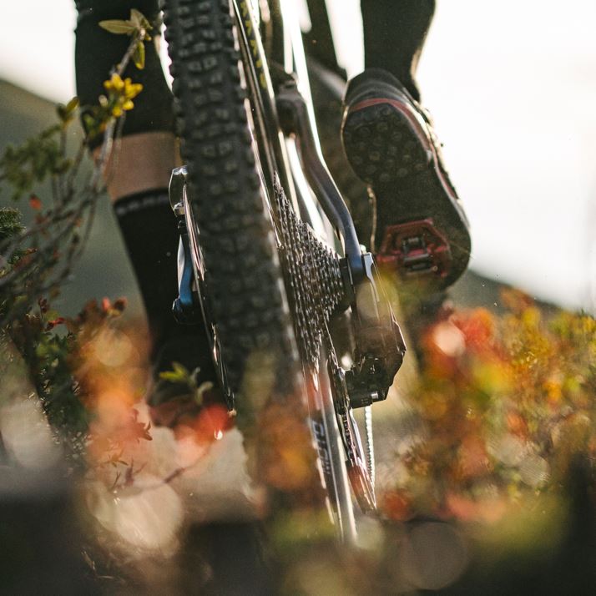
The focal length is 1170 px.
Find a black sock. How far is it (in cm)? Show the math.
Location: (160, 280)
Edges: (137, 194), (200, 379)
Span in the image = sqrt((200 - 137)^2 + (379 - 194)^2) = 195 px
Real span ≈ 20.6 cm
Distance from the camera = focal length * real span / span in the image = 1170 * 20.6 / 195 = 123.6 cm
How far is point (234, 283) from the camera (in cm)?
87.2
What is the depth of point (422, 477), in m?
1.27
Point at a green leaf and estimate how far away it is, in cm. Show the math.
Location: (118, 27)
Edges: (99, 23), (136, 29)
Span in the image = sqrt((136 - 99)^2 + (29 - 23)^2) = 37 px
Real span ≈ 3.2 cm
Distance from the camera = focal length * real span / span in the image = 1170 * 3.2 / 37 = 101.2 cm
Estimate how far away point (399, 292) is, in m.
1.36
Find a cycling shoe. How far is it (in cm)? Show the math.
Location: (405, 182)
Edges: (365, 72), (443, 287)
Span in the image = sqrt((443 - 365)^2 + (287 - 72)^2) = 229 px
Real span ≈ 25.6 cm
Distance from the camera = focal length * real span / span in the image = 1170 * 25.6 / 229 = 130.8 cm
